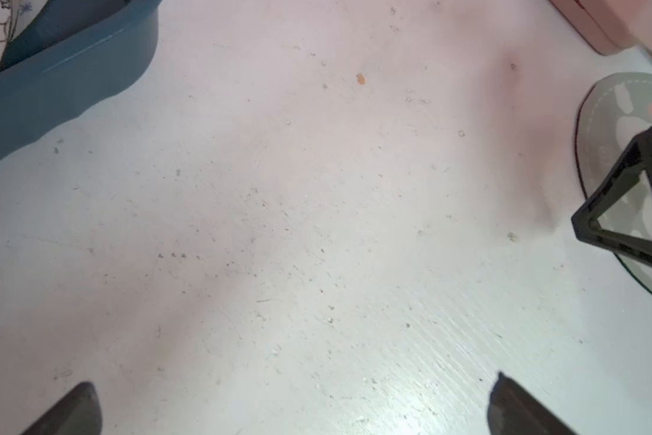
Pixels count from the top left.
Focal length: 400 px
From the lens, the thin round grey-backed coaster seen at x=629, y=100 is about 31 cm away.
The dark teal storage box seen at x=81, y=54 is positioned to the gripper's left.
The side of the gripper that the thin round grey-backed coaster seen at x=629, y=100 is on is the right.
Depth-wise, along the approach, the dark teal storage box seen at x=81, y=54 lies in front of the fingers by 9 cm.
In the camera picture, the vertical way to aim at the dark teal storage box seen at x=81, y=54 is up.
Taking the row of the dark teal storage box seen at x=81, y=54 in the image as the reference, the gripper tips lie below it.
